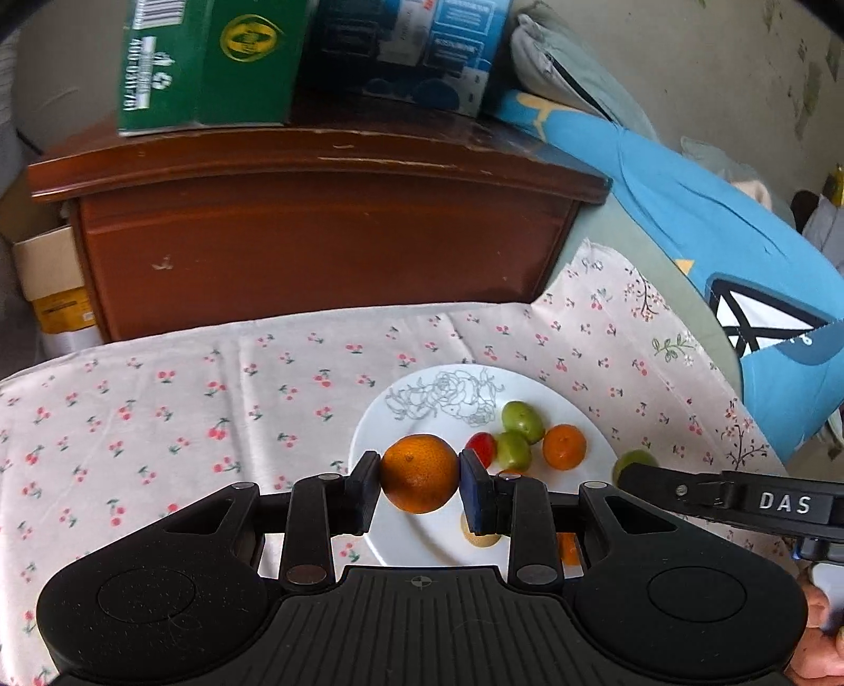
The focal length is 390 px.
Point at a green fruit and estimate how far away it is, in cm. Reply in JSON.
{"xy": [520, 418], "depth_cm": 27.4}
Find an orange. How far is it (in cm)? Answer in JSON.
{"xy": [420, 473], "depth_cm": 13.7}
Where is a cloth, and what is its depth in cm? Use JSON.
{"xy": [112, 437], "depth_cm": 20.5}
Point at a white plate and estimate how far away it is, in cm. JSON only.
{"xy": [449, 401], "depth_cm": 29.4}
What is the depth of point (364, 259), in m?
0.315
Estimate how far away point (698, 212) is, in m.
0.261
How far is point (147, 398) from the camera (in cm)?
23.5
